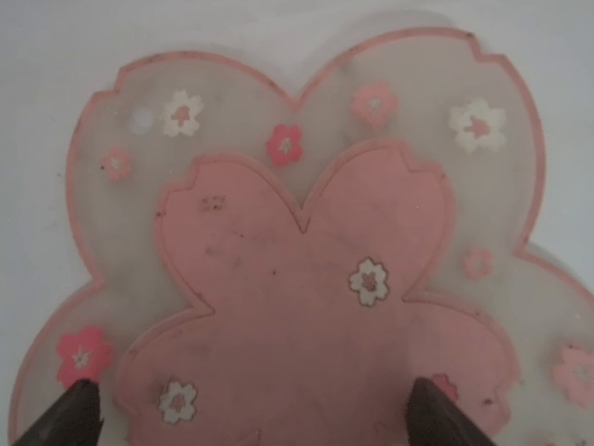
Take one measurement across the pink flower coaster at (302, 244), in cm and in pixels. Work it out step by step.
Physical size ≈ 13.2 cm
Edge pixels: (50, 319), (557, 268)
Size in the image = √((557 − 50)² + (319 − 268)²) = 510 px
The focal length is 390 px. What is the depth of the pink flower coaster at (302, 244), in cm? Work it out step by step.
Distance from the camera = focal length × physical size ÷ size in the image = 390 × 13.2 ÷ 510 = 10.1 cm
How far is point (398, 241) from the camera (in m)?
0.100
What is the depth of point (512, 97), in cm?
10.1
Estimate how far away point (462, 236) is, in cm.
10.0
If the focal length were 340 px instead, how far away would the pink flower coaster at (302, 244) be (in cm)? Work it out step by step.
Distance from the camera = focal length × physical size ÷ size in the image = 340 × 13.2 ÷ 510 = 8.8 cm
